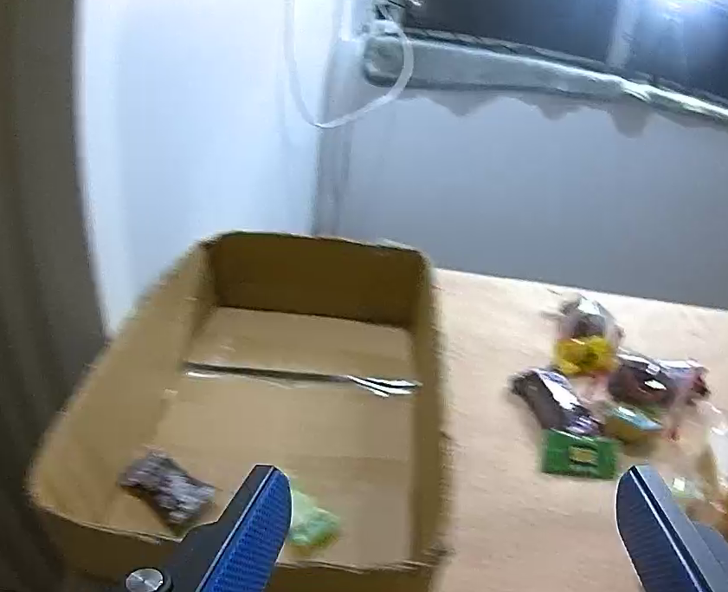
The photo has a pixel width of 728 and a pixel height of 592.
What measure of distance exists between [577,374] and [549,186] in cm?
55.7

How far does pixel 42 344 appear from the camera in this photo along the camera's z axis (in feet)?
0.819

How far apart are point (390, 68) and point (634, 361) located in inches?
24.39

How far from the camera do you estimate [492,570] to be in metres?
0.215

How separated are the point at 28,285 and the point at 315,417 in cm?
17.6

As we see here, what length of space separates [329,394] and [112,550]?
17.9 centimetres

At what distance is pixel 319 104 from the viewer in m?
0.761

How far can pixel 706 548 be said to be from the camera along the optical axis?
6.8 cm

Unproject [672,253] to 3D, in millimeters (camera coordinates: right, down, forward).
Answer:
(556, -86, 850)

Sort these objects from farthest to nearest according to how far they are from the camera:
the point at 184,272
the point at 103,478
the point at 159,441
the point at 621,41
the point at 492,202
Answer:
the point at 621,41, the point at 492,202, the point at 184,272, the point at 159,441, the point at 103,478

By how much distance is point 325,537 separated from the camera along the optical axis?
224 millimetres

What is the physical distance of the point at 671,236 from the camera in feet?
2.746

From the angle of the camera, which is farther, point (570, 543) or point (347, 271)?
point (347, 271)

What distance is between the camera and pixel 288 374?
0.330 meters

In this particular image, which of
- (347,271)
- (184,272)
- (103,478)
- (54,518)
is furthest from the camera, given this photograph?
(347,271)

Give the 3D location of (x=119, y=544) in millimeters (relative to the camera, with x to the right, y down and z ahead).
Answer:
(-86, 80, 152)

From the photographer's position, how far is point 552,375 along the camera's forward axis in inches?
12.80

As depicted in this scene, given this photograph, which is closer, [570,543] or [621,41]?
[570,543]

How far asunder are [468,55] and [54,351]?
28.38 inches

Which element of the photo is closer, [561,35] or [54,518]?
[54,518]

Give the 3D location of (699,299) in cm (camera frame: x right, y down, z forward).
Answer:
(64.3, -0.2, 88.1)

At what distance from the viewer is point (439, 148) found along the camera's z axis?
831mm

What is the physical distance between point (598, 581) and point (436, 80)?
744 mm
